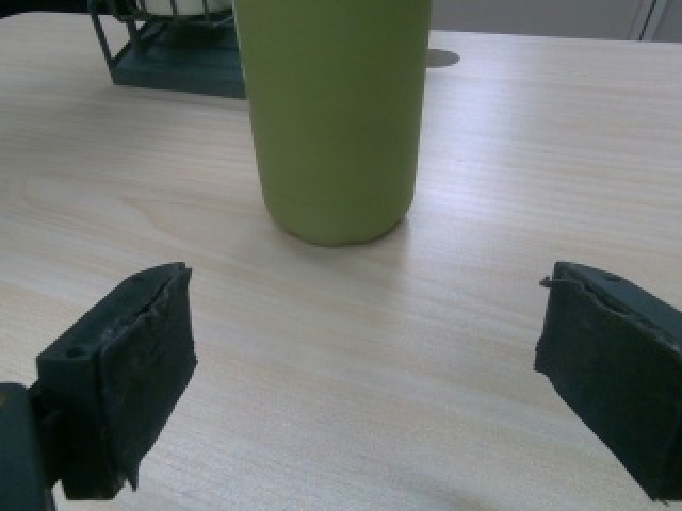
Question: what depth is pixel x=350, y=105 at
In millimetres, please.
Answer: Estimated at 159 mm.

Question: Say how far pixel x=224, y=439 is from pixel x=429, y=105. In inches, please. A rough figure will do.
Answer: It comes to 10 in.

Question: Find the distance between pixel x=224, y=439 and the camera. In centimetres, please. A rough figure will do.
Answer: About 14 cm.

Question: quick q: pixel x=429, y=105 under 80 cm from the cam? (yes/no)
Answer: Yes.

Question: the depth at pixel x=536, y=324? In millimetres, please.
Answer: I'd estimate 169 mm.

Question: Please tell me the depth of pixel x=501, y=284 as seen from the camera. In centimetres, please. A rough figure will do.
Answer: 18 cm, roughly.

